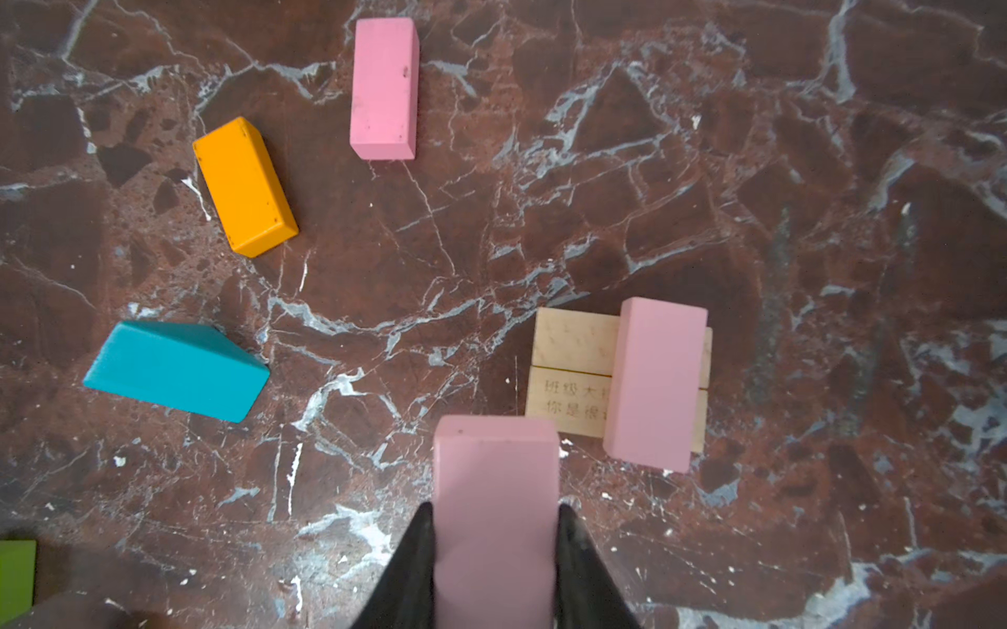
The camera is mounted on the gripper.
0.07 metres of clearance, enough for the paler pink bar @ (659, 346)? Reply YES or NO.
YES
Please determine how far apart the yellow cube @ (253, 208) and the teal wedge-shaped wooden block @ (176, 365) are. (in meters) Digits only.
0.075
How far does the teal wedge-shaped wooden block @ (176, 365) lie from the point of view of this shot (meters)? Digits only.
0.157
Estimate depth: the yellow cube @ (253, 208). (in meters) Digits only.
0.170
